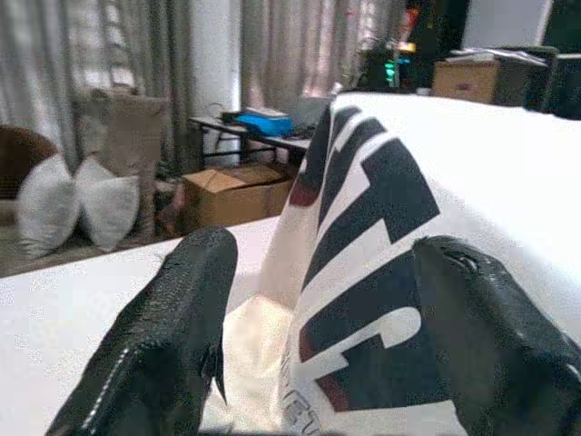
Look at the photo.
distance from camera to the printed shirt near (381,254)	0.20 m
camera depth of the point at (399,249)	0.19 m
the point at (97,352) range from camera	0.06 m
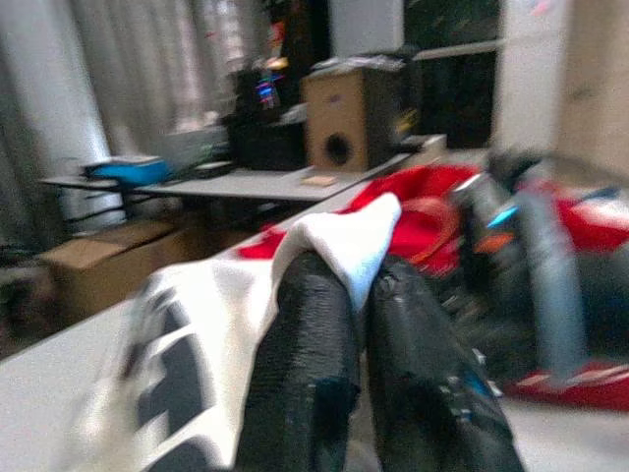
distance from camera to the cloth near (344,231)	0.08 m
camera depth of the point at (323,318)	0.06 m
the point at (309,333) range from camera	0.06 m
